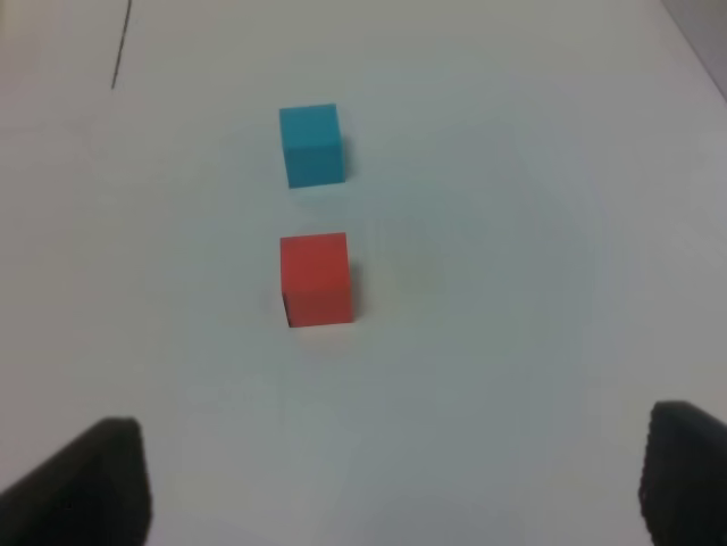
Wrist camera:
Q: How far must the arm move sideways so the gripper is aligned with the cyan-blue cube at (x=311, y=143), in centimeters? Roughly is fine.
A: My estimate is 4 centimeters left.
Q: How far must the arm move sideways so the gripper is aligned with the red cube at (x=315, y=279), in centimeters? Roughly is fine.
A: My estimate is 3 centimeters left.
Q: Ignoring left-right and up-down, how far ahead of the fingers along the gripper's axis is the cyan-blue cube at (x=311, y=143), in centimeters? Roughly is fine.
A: The cyan-blue cube at (x=311, y=143): 36 centimeters.
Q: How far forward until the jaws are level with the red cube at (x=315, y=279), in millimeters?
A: 260 millimeters or so.
